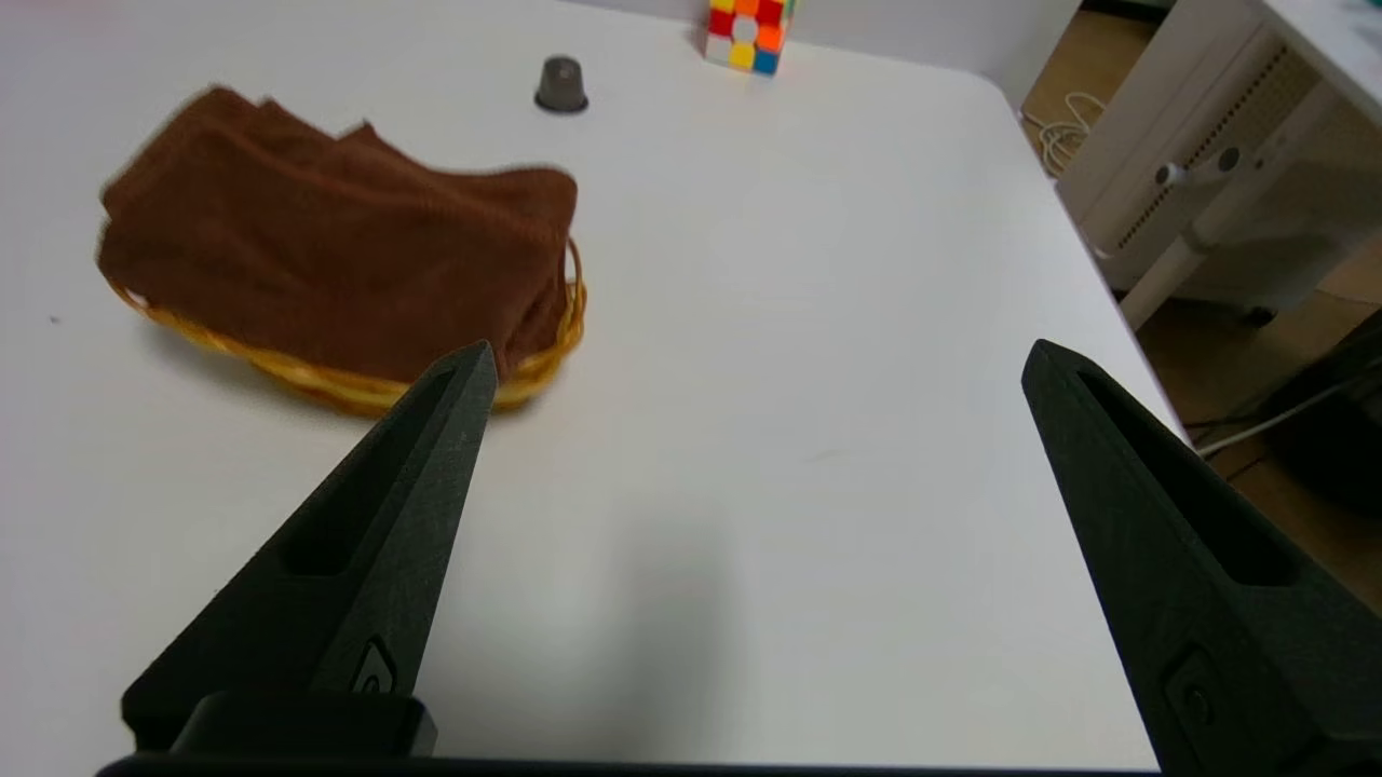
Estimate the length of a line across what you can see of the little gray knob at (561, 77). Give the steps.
Real size: about 3.8 cm
Edges: (561, 54), (561, 114)
Size in pixels = 114 - 54 = 60 px
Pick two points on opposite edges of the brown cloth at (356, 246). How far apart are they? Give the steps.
Real size: about 16.0 cm
Edges: (107, 186), (565, 298)
Size in pixels = sqrt((565 - 107)^2 + (298 - 186)^2) = 471 px
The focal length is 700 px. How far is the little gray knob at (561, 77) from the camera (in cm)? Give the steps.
Depth = focal length * real size / size in pixels = 700 * 3.8 / 60 = 44.3 cm
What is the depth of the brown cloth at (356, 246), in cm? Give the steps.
Depth = focal length * real size / size in pixels = 700 * 16.0 / 471 = 23.8 cm
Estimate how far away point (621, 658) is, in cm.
23.8
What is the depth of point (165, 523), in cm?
24.6
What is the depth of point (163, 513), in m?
0.248
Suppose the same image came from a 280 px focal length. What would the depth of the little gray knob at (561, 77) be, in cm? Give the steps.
Depth = focal length * real size / size in pixels = 280 * 3.8 / 60 = 17.7 cm
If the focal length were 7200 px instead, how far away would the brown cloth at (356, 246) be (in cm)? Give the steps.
Depth = focal length * real size / size in pixels = 7200 * 16.0 / 471 = 244.6 cm
